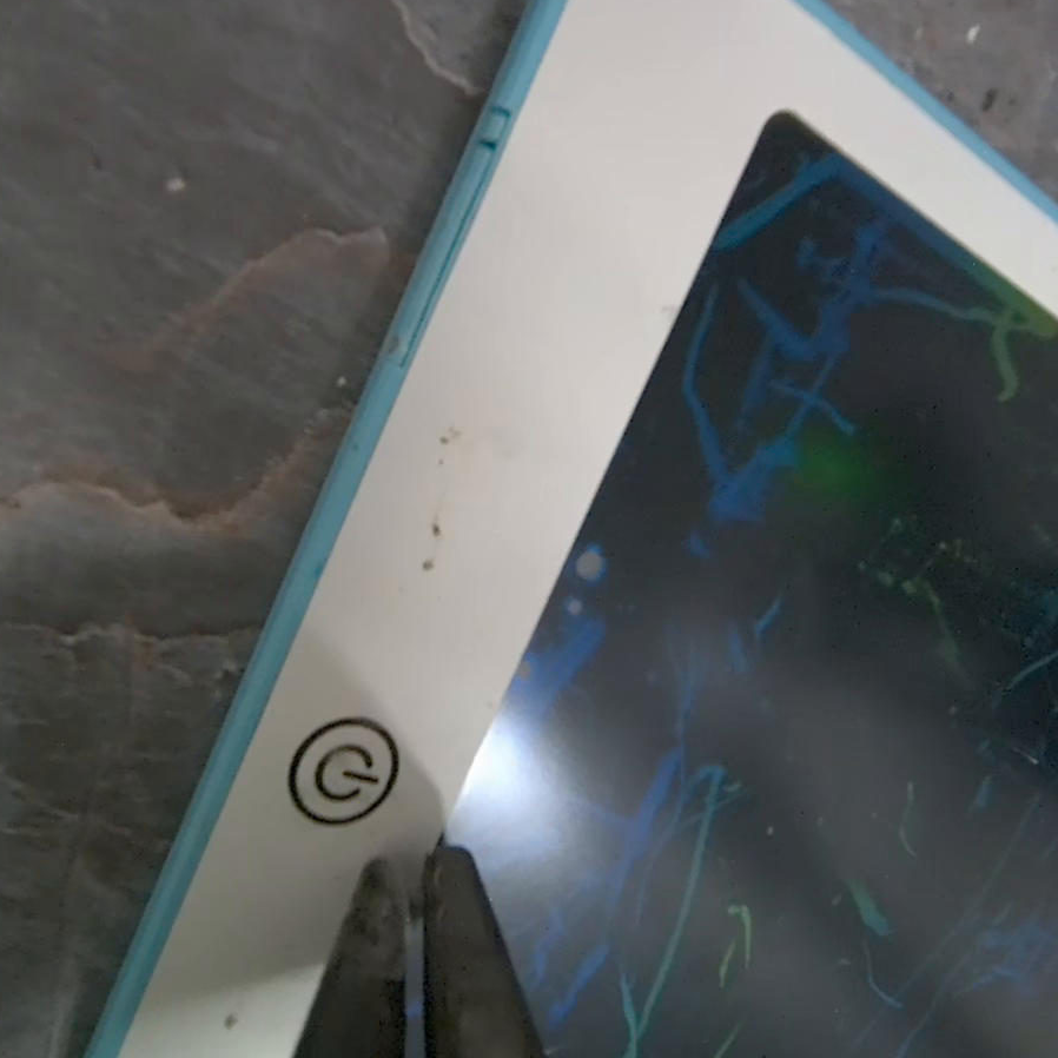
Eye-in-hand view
Question: What gripper opening do I need for the round button?
Answer: 1.2 cm

Question: Where along the depth axis is the round button, counting from the camera?
A. 5.4 cm
B. 9.1 cm
Answer: B

